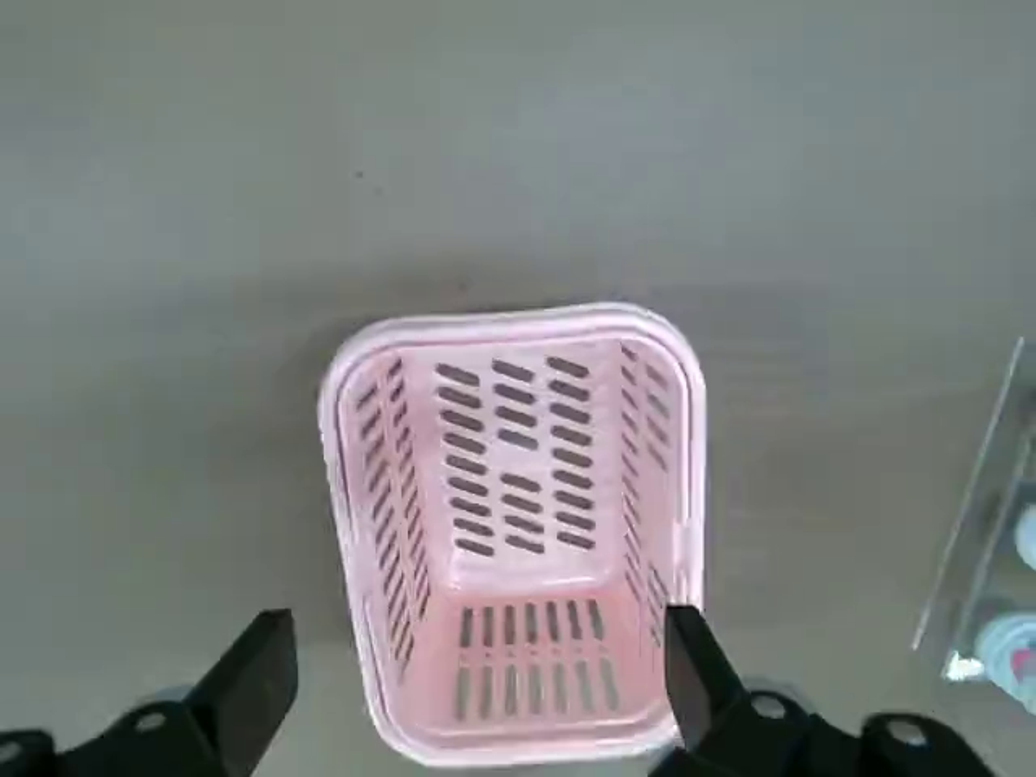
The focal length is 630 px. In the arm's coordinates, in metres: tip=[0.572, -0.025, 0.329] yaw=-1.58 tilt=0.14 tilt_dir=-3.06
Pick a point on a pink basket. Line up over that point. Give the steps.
Pink basket: pixel (515, 454)
Spot straight below the gripper: (504, 354)
Error right in the picture ~ 0.008 m
Error up in the picture ~ -0.080 m
Picture right, in the arm's axes = (cos(yaw), sin(yaw)) = (cos(-1.58), sin(-1.58)) = (-0.009, -1.000)
Picture up, in the arm's axes = (-sin(yaw), cos(yaw)) = (1.000, -0.009)
Move = error right * picture right + error up * picture up = 0.008 * (-0.009, -1.000) + (-0.080) * (1.000, -0.009) = (-0.080, -0.007) m
New position = tip + move = (0.572, -0.025) + (-0.080, -0.007) = (0.492, -0.032) m
Length of the move = sqrt((-0.080)**2 + (-0.007)**2) = 0.080 m
Already lined up (within 0.02 m)? 0.080 >= 0.02, so no
